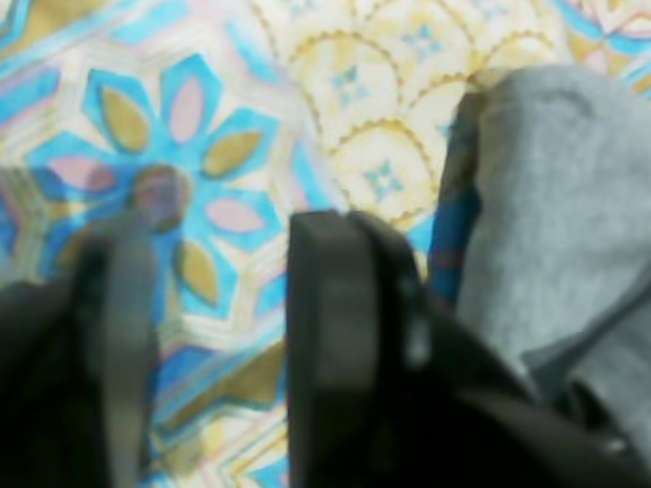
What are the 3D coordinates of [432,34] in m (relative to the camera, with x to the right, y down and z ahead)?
(0.030, -0.060, 0.228)

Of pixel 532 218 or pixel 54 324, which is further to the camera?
pixel 532 218

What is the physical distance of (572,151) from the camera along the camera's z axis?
0.225m

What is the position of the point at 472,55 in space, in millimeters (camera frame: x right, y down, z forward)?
(42, -55, 233)

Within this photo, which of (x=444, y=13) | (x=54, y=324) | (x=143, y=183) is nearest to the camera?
(x=54, y=324)

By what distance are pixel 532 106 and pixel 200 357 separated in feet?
0.384

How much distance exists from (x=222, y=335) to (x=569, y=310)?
0.104m

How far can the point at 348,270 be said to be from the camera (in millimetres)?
95

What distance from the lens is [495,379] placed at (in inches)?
3.48

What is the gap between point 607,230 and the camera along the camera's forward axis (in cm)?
23.2

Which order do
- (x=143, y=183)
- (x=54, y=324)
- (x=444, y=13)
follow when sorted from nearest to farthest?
(x=54, y=324)
(x=143, y=183)
(x=444, y=13)

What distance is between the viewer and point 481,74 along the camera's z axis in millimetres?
234

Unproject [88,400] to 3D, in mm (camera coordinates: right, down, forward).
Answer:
(-29, 19, 87)

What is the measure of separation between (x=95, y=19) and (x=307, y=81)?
0.058 m

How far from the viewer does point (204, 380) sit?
192 mm

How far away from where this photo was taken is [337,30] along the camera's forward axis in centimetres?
21.5

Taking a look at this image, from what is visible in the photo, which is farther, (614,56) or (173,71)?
(614,56)

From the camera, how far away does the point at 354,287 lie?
0.094 meters

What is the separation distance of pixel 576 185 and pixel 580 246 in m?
0.018

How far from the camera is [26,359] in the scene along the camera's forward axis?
0.275 ft

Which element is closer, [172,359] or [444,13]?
[172,359]

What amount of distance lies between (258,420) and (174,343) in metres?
0.031
